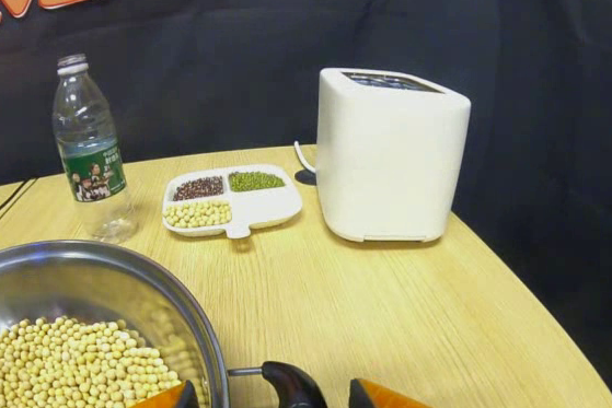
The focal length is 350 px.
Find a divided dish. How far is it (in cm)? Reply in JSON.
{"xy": [230, 200], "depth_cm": 39.0}
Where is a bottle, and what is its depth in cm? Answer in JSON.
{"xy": [92, 149], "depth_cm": 29.4}
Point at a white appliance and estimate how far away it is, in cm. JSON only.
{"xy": [388, 154], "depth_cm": 27.2}
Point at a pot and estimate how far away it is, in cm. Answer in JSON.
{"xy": [56, 384], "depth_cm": 18.6}
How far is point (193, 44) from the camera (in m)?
0.536
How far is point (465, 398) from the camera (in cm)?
18.0
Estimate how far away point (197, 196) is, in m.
0.407
